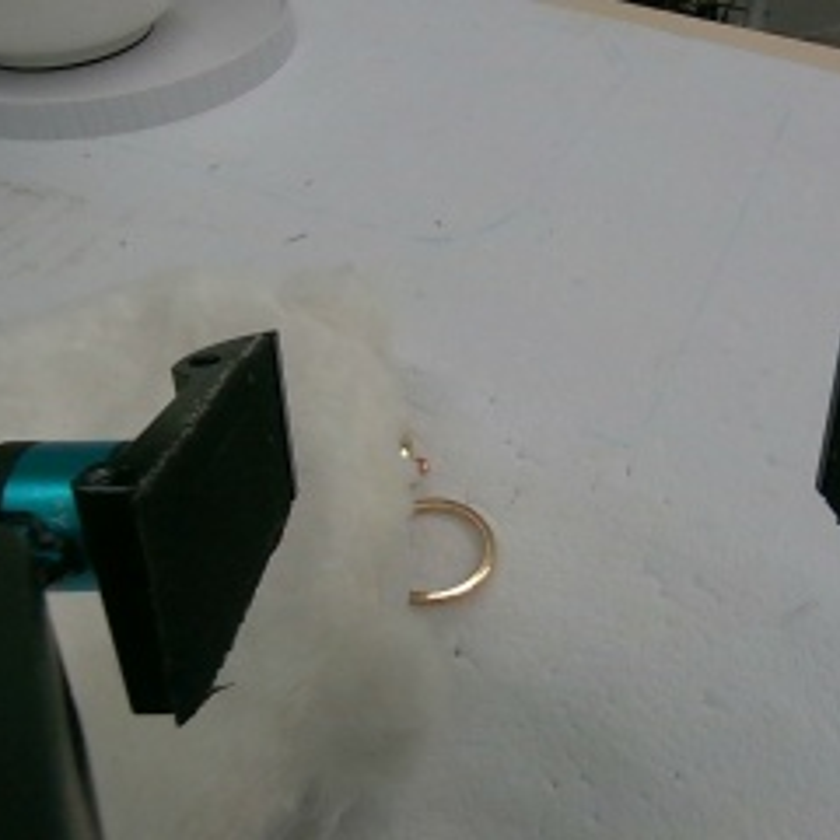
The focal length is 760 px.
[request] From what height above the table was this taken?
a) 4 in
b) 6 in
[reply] b
